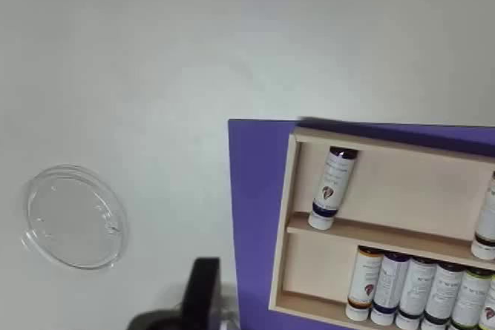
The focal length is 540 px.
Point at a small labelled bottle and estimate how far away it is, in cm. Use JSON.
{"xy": [342, 157], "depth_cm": 45.6}
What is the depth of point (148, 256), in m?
0.57
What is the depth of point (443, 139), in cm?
45.8
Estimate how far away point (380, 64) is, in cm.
44.4
